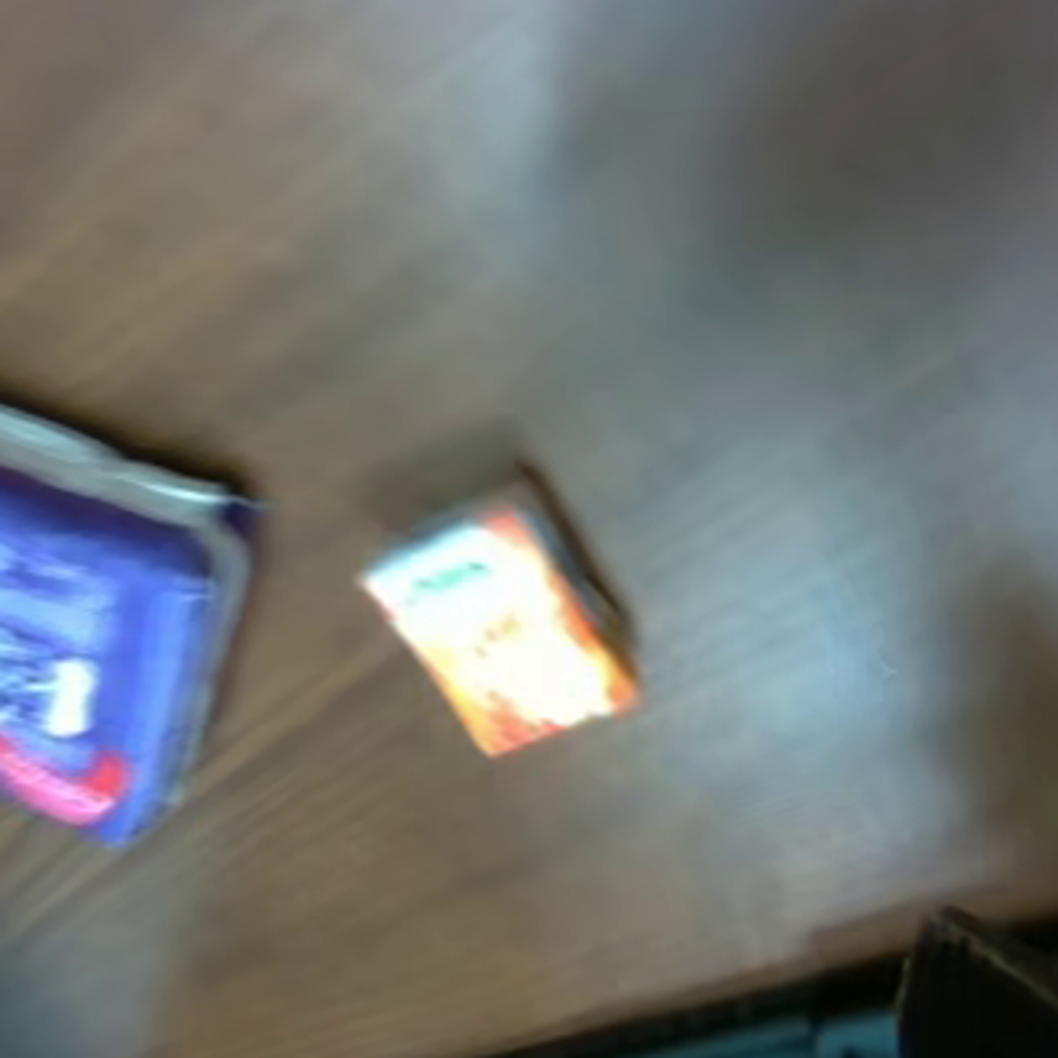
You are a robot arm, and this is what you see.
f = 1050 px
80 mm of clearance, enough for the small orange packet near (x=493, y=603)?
yes
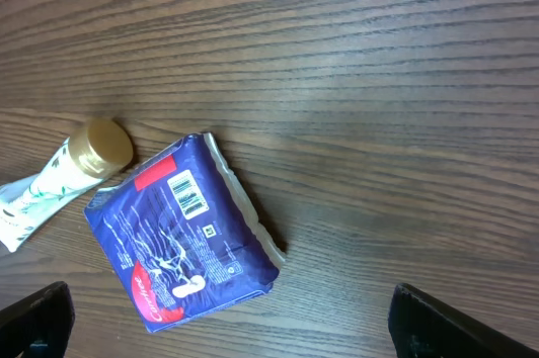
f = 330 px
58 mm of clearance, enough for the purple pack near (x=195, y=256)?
no
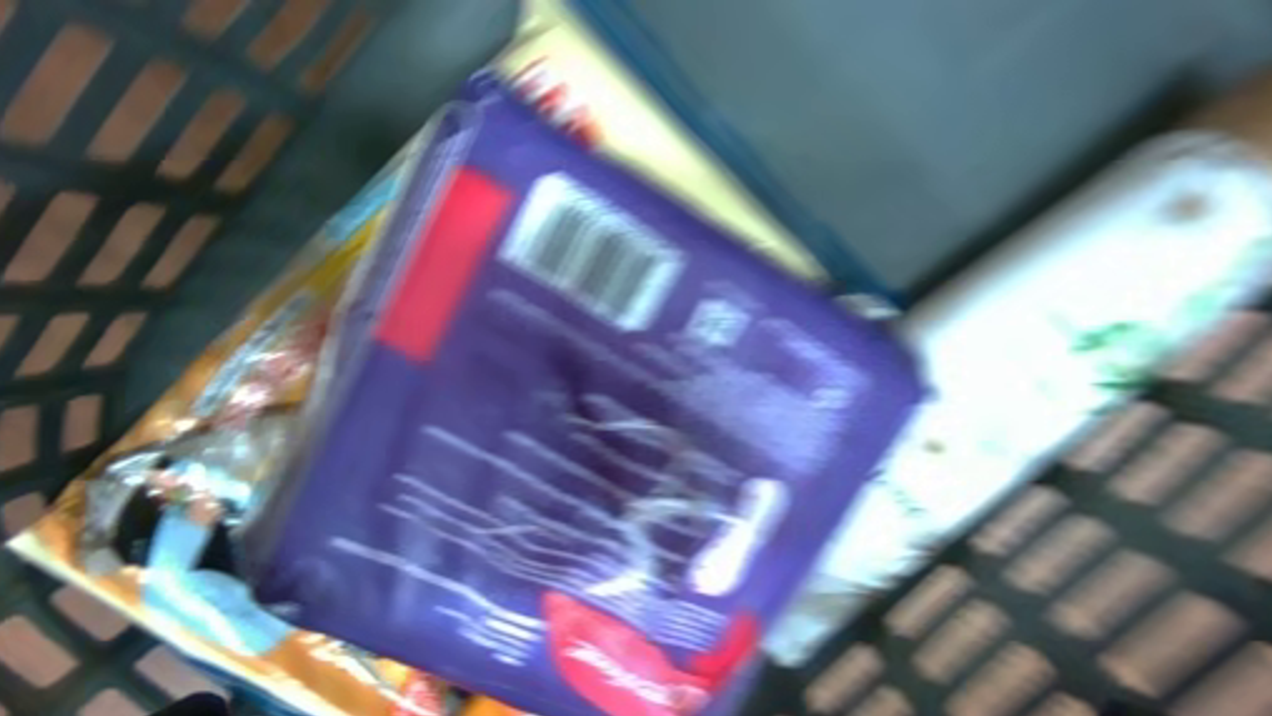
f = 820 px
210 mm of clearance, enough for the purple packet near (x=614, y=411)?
yes
